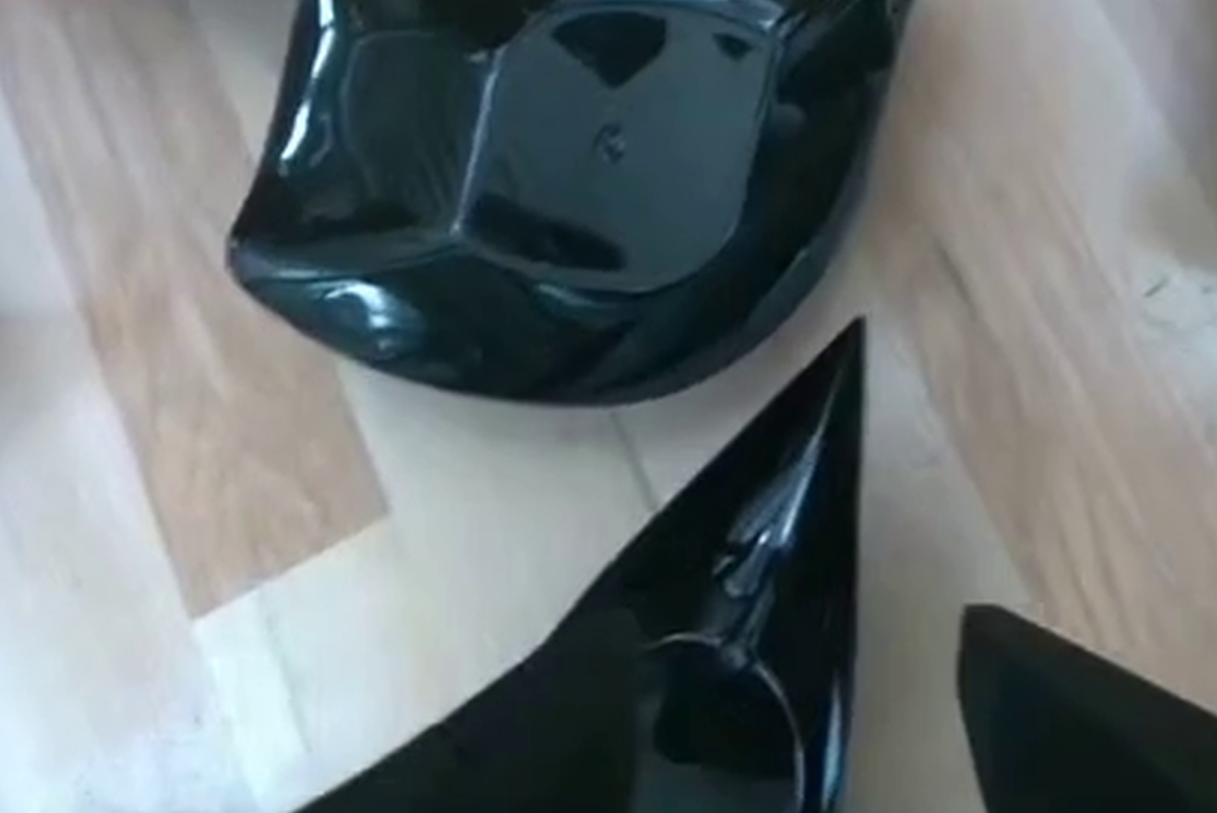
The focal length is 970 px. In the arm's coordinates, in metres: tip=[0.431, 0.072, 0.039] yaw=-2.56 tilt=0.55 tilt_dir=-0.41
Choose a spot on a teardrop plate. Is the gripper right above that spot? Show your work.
Teardrop plate: pixel (753, 682)
Going straight down, the gripper lands at: (825, 633)
Offset right in the picture ~ -0.008 m
Offset up in the picture ~ -0.005 m
Picture right, in the arm's axes = (cos(yaw), sin(yaw)) = (cos(-2.56), sin(-2.56)) = (-0.836, -0.549)
Picture up, in the arm's axes = (-sin(yaw), cos(yaw)) = (0.549, -0.836)
Move = offset right * picture right + offset up * picture up = -0.008 * (-0.836, -0.549) + (-0.005) * (0.549, -0.836) = (0.004, 0.009) m
Goal = tip + move = (0.431, 0.072) + (0.004, 0.009) = (0.435, 0.081) m
Distance to move = sqrt(0.004**2 + 0.009**2) = 0.010 m
Lined up (within 0.02 m)? 0.010 < 0.02, so yes
